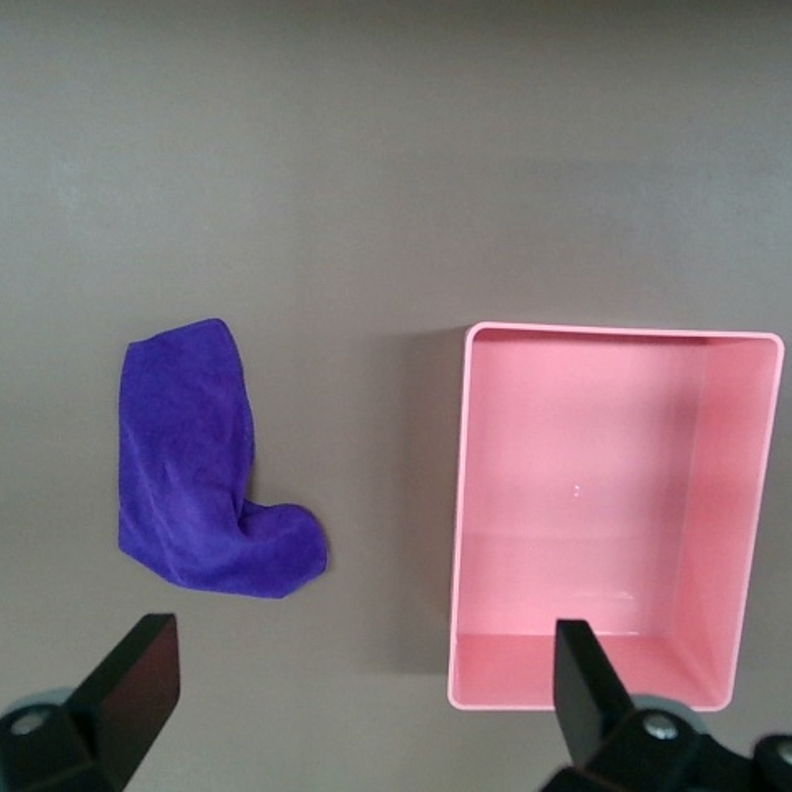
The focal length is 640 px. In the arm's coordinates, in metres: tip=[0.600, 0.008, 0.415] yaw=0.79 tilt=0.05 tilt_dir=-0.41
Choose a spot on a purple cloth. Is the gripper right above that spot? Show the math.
Purple cloth: pixel (188, 523)
Going straight down, the gripper lands at: (389, 390)
Offset right in the picture: about -0.179 m
Offset up in the picture: about -0.113 m
Picture right, in the arm's axes = (cos(yaw), sin(yaw)) = (cos(0.79), sin(0.79)) = (0.704, 0.710)
Picture up, in the arm's axes = (-sin(yaw), cos(yaw)) = (-0.710, 0.704)
Move = offset right * picture right + offset up * picture up = -0.179 * (0.704, 0.710) + (-0.113) * (-0.710, 0.704) = (-0.046, -0.207) m
Target = tip + move = (0.600, 0.008) + (-0.046, -0.207) = (0.554, -0.199) m
Length of the move = sqrt((-0.046)^2 + (-0.207)^2) = 0.212 m
Lined up (within 0.02 m)? 0.212 >= 0.02, so no
